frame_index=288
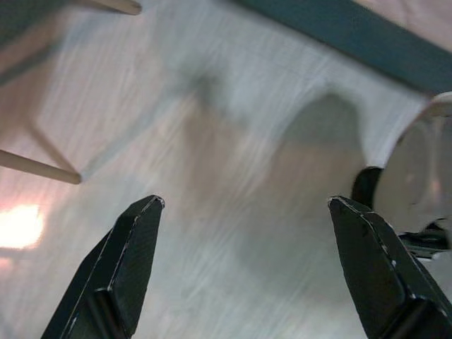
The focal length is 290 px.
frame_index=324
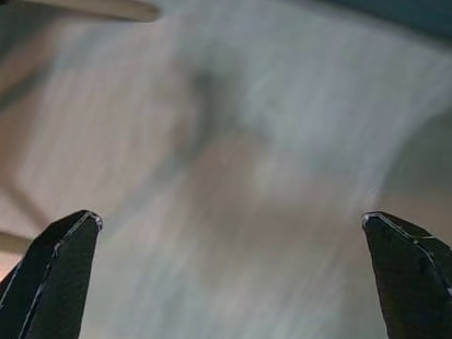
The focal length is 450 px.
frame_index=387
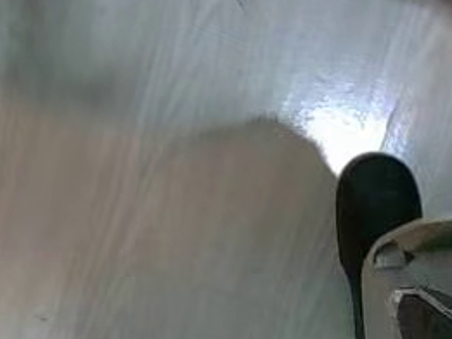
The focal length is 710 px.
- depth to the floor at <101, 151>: 63.0 cm.
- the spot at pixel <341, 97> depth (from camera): 62.2 cm.
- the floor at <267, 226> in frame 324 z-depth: 54.9 cm.
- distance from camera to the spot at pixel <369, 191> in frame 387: 61.1 cm.
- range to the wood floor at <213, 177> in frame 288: 54.6 cm.
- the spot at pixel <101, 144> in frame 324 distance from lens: 62.1 cm.
